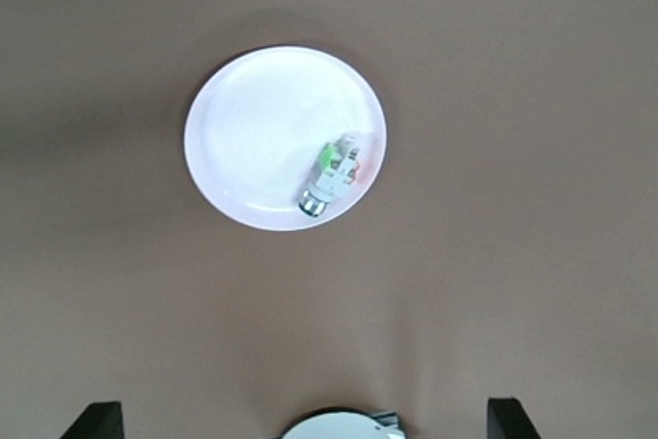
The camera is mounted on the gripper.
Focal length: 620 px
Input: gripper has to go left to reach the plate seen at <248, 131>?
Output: Yes.
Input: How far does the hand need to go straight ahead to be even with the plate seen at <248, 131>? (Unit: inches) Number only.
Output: 16.3
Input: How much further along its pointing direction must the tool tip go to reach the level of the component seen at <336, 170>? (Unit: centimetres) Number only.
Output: 41.3
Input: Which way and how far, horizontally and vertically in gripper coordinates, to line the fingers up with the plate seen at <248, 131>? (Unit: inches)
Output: 3.0 left, 2.5 up
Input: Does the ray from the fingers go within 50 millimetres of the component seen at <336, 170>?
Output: Yes.
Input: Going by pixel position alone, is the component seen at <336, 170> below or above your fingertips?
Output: Above.
